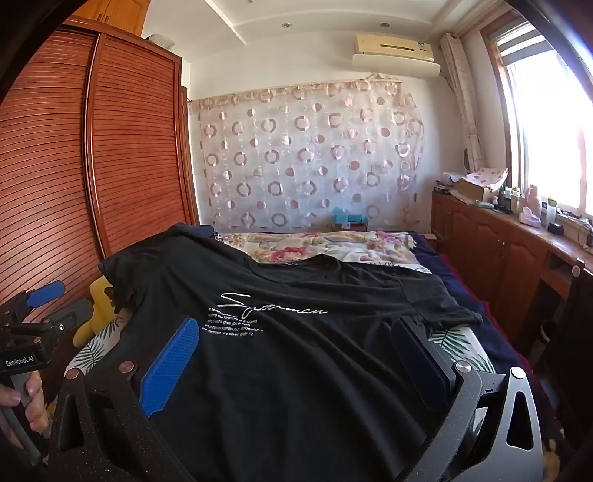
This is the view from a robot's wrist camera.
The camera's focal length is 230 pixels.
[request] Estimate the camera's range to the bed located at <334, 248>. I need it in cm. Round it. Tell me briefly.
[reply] Maybe 127cm.
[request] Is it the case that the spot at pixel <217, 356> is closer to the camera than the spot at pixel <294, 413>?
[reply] no
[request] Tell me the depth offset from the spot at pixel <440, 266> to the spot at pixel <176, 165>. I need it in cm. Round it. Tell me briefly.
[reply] Looks like 22cm.
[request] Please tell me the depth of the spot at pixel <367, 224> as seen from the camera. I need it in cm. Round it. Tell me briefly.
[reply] About 210cm.
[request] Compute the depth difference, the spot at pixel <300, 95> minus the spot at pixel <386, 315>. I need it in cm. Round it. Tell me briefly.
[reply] by 145cm
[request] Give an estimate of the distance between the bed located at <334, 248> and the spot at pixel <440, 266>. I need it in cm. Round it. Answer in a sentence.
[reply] I get 58cm.
